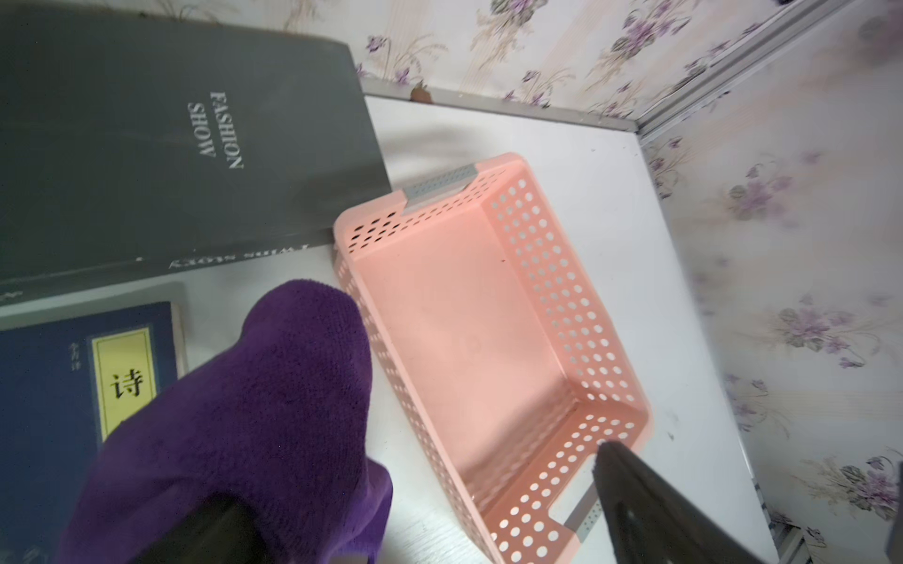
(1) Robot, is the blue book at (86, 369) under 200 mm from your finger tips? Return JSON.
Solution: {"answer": false}
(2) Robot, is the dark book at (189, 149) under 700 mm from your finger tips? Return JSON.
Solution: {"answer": true}
